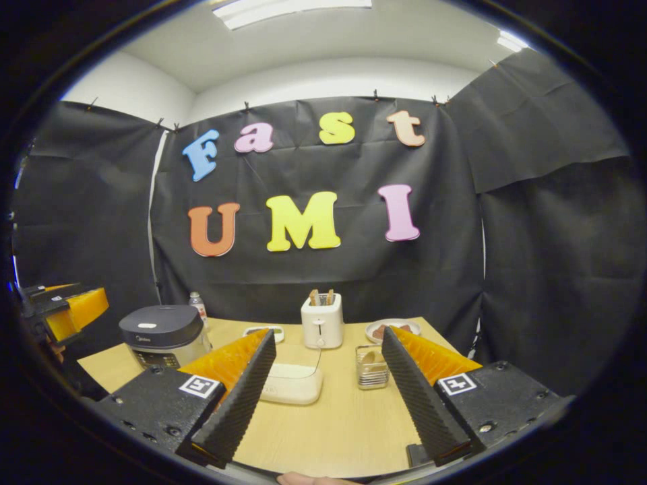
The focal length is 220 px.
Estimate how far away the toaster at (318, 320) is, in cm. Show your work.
True size ≈ 13.3 cm
Opposite edges: (301, 320), (343, 320)
Apparent size = 343 - 301 = 42 px
Distance from the camera = focal length * true size / apparent size = 220 * 13.3 / 42 = 69.7 cm
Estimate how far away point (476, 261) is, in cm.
89.5
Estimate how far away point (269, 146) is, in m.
1.048
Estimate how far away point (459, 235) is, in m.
0.917
